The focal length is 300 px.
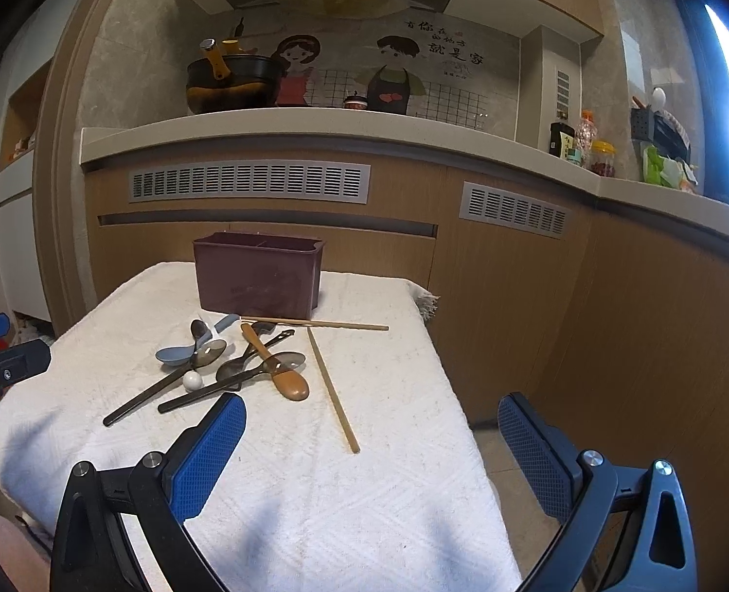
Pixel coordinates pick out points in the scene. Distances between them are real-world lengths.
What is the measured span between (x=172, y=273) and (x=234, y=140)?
0.30 m

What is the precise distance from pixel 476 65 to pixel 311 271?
1.16 metres

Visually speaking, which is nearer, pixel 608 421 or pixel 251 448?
pixel 251 448

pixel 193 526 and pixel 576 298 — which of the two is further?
pixel 576 298

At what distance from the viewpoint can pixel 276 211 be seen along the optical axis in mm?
584

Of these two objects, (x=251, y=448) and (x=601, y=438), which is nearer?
(x=251, y=448)

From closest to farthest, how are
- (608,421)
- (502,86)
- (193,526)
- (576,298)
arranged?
(193,526) < (608,421) < (576,298) < (502,86)

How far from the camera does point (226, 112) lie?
470mm

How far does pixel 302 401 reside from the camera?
267 mm

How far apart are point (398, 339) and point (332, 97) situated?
1.00 metres

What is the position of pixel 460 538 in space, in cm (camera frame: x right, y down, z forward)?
(6.4, 16.4, 14.5)

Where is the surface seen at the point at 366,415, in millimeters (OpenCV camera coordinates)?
(1, 110, 259)

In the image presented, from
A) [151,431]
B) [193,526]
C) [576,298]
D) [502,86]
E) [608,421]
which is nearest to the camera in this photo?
[193,526]

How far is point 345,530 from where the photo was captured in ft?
0.50

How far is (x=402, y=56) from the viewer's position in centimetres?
88.1

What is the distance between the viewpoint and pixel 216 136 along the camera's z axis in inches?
19.36

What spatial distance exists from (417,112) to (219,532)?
4.064ft

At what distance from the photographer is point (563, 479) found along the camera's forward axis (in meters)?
0.05

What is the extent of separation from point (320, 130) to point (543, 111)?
2.822ft

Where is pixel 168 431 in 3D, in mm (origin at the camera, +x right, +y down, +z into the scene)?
(-172, 115, 200)

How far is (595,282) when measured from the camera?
0.58 m

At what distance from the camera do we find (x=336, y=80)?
3.033 ft

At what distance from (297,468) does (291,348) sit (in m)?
0.17
